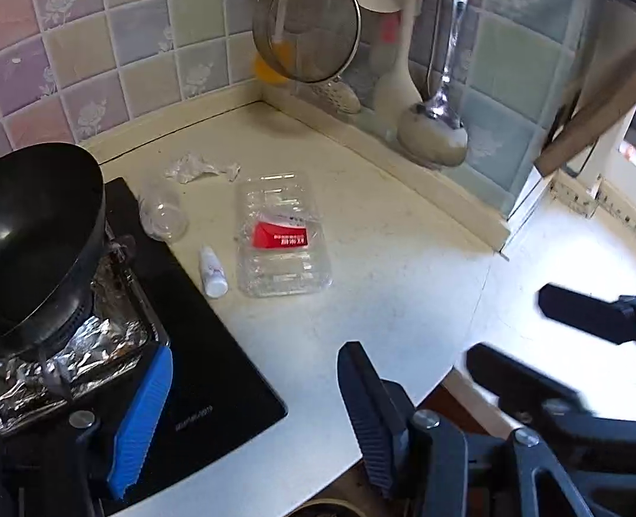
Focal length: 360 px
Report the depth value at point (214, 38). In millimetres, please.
about 513 mm
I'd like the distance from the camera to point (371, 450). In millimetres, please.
about 85 mm
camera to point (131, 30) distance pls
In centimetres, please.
about 40.7 cm
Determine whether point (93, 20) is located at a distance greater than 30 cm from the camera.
yep
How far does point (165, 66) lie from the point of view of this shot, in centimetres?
about 48.7 cm
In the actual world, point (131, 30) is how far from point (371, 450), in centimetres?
about 57.4 cm
